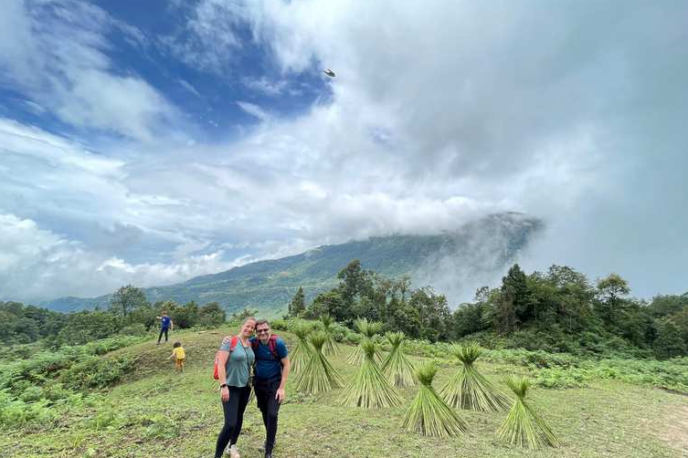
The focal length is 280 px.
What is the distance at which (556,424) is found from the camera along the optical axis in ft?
17.0

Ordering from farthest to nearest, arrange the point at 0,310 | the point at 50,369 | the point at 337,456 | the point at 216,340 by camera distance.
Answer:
the point at 0,310
the point at 216,340
the point at 50,369
the point at 337,456

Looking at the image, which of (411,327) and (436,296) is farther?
(436,296)

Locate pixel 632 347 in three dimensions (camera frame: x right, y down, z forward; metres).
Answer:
(24.69, 10.24, 24.01)

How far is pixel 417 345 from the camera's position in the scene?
1538 cm

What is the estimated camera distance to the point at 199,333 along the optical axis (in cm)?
1423

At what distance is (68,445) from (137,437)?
0.77 meters

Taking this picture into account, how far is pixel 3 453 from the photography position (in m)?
3.56

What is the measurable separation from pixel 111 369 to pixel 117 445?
6877mm

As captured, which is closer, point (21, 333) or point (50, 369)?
point (50, 369)

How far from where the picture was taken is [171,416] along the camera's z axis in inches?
191

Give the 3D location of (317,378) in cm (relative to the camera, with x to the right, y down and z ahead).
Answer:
(-66, 380, 714)

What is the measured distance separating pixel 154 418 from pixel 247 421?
1470mm

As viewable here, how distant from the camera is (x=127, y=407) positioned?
5.55 meters

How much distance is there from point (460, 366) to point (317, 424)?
825 cm

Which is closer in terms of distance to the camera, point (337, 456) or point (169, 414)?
point (337, 456)

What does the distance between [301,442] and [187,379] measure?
6193 millimetres

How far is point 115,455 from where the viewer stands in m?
3.50

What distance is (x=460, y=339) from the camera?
3287cm

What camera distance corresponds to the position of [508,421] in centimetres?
442

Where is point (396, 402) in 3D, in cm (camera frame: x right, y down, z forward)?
(114, 376, 605)

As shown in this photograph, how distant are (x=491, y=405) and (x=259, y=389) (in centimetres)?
502

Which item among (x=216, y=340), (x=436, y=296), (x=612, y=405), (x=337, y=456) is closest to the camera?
(x=337, y=456)
